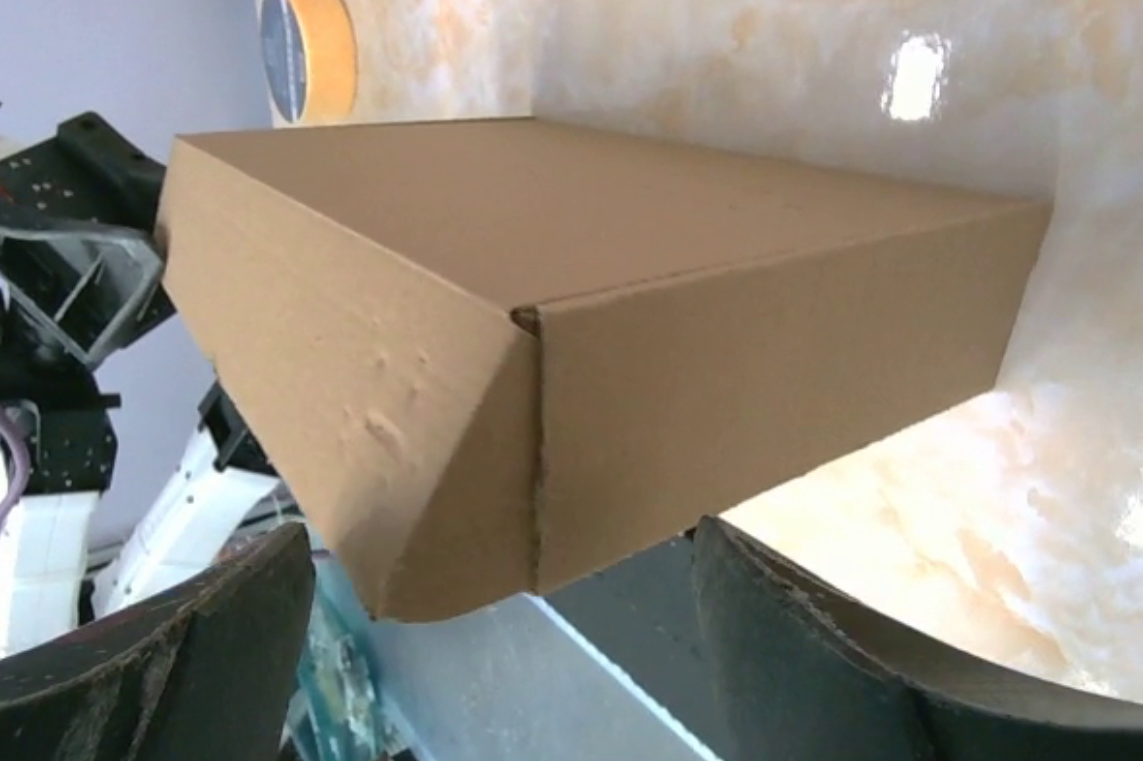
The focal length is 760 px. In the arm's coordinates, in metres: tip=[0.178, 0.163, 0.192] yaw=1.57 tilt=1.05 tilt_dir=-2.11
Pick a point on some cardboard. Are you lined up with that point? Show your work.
Cardboard: pixel (481, 334)
Where the gripper would land if lowered vertically: (503, 535)
Error right in the picture ≈ 0.002 m
Error up in the picture ≈ 0.042 m
Picture right, in the arm's axes = (cos(yaw), sin(yaw)) = (cos(1.57), sin(1.57)) = (0.001, 1.000)
Picture up, in the arm's axes = (-sin(yaw), cos(yaw)) = (-1.000, 0.001)
Move = error right × picture right + error up × picture up = 0.002 × (0.001, 1.000) + 0.042 × (-1.000, 0.001) = (-0.042, 0.002) m
Goal = tip + move = (0.178, 0.163) + (-0.042, 0.002) = (0.136, 0.165) m
Length of the move = √((-0.042)² + 0.002²) = 0.042 m
Lined up (within 0.02 m)? 0.042 ≥ 0.02, so no
